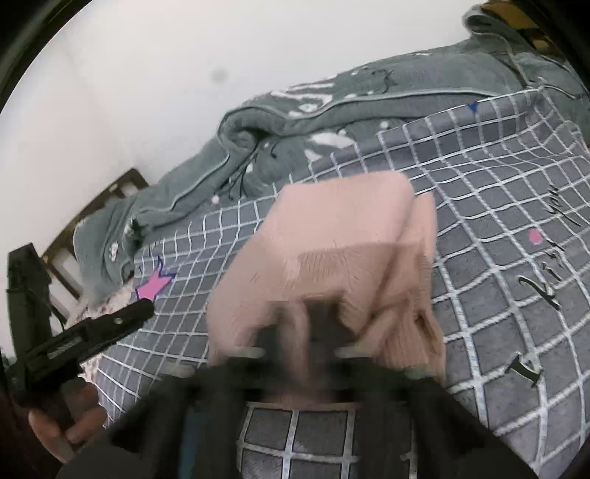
Distance from point column 344, row 385 to point column 311, row 133? In centimetres, please. Roughly is fine. Answer: 41
Distance from point column 374, row 110 to point column 290, row 102? In centimetres, please. Roughly is fine. Answer: 22
Distance from point column 124, row 144 to point column 209, row 257? In centimetres, please. Roughly is fine. Answer: 105
Camera-to-point column 209, row 257 range? In centimetres, please. Roughly is fine. Answer: 40
Point column 344, row 385 is how far from the camera? In centimetres, please. Roughly is fine. Answer: 7
